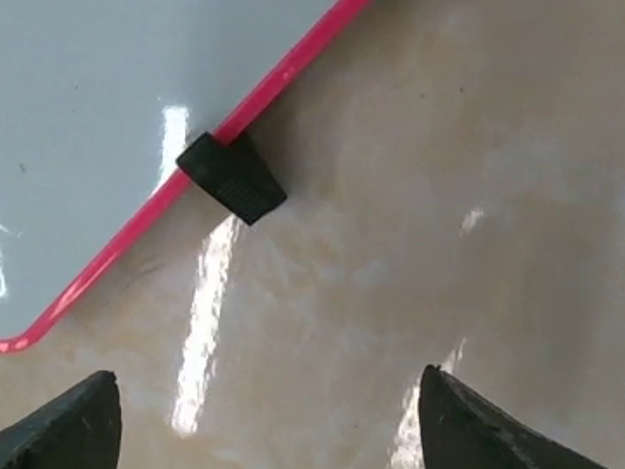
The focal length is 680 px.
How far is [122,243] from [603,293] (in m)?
0.14

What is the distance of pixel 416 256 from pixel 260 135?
0.208ft

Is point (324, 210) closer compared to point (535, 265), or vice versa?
point (535, 265)

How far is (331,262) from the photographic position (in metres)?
0.21

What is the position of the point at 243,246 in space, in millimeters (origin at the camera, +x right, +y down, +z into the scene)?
(-23, 4, 225)

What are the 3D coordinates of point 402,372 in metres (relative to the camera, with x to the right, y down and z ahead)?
(0.028, 0.043, 0.207)

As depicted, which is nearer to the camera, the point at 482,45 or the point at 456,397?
the point at 456,397

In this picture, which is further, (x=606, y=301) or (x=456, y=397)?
(x=606, y=301)

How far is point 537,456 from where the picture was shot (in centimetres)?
9.8

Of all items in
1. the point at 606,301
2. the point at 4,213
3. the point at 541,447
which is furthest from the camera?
the point at 4,213

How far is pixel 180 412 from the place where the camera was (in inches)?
9.47

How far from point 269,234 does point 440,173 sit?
0.191ft

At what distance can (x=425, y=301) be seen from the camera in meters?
0.20

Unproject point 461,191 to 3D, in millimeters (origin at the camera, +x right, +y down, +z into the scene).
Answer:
(42, -12, 197)

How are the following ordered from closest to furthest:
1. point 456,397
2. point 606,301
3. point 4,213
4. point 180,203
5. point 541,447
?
point 541,447 → point 456,397 → point 606,301 → point 4,213 → point 180,203

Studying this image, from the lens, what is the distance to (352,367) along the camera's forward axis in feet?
0.70

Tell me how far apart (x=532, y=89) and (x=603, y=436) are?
9.7 centimetres

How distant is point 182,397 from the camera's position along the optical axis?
24.0 cm

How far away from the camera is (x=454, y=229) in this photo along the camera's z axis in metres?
0.20

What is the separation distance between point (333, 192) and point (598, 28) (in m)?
0.08

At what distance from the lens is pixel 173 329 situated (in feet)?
0.79

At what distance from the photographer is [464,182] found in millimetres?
196

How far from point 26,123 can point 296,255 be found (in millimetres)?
90
